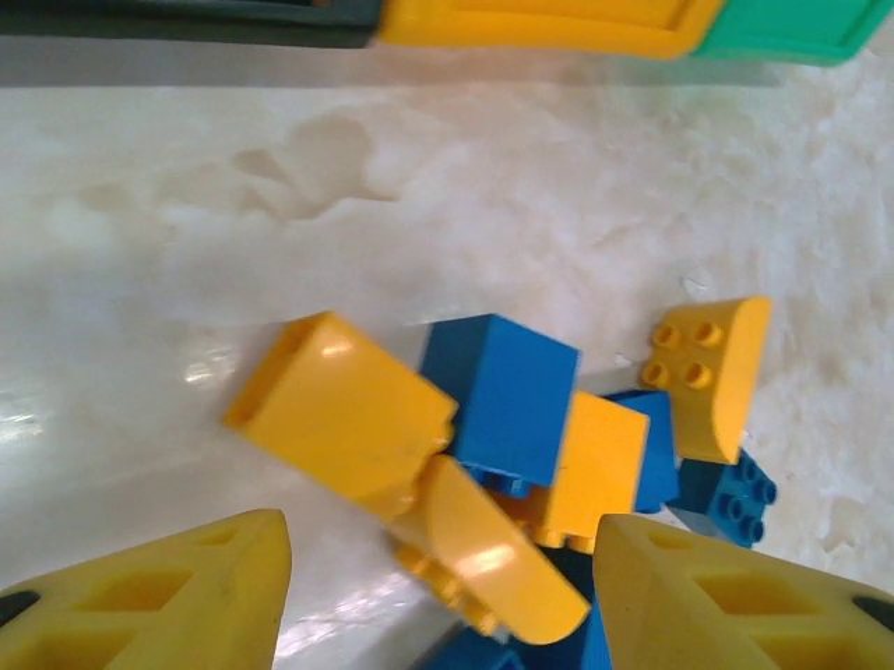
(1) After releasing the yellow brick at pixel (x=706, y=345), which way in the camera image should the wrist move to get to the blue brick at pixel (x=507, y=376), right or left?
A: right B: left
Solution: B
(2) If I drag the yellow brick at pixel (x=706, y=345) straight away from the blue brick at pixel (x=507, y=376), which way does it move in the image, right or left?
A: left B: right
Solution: B
